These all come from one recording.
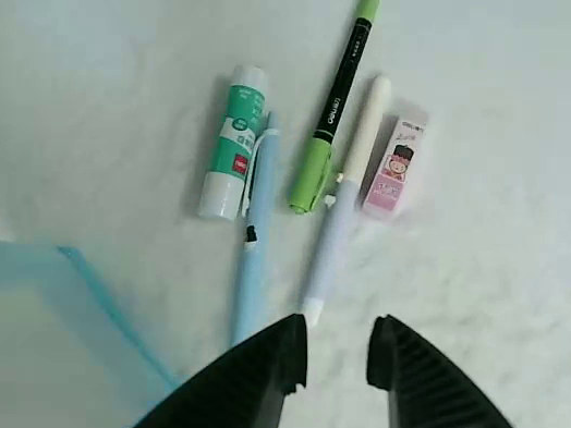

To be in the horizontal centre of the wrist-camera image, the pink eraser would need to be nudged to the left.
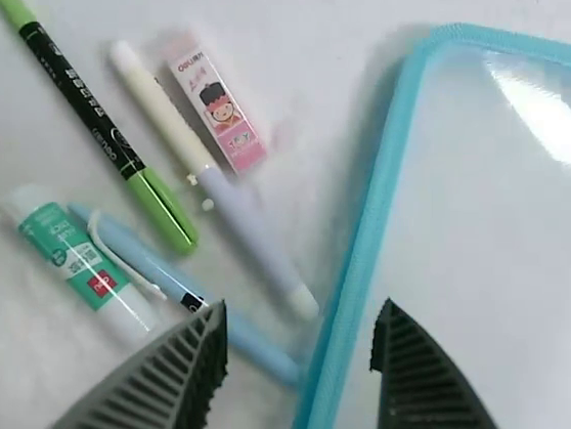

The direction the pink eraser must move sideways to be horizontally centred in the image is right.
